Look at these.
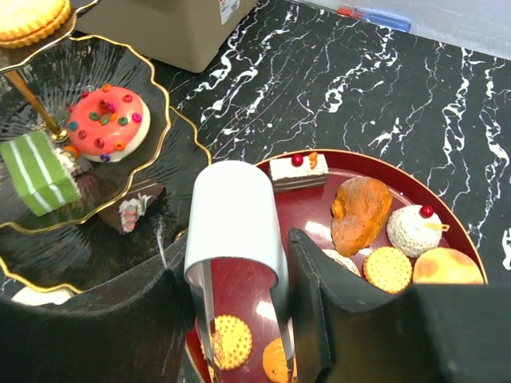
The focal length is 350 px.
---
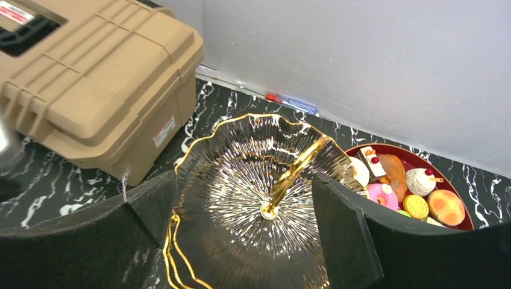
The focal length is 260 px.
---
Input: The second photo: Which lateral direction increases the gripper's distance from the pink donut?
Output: left
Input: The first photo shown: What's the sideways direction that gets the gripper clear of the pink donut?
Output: right
